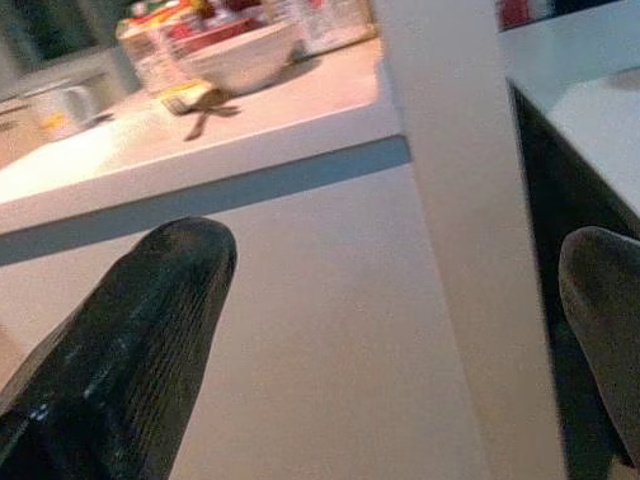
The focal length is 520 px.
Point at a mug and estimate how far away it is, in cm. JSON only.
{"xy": [64, 106], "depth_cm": 77.9}
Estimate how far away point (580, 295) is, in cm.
9.5
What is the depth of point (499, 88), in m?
0.426
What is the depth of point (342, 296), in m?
0.554
